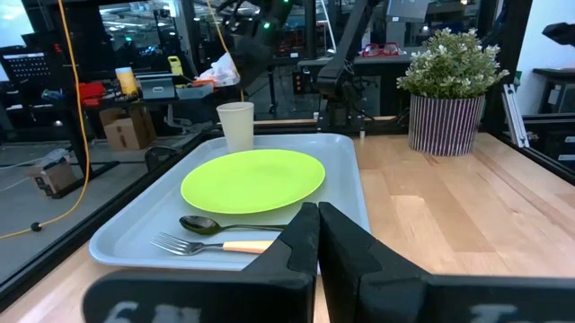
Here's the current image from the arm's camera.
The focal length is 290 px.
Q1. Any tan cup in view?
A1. yes

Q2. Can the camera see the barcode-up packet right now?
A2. no

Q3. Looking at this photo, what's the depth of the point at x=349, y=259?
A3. 6.6 centimetres

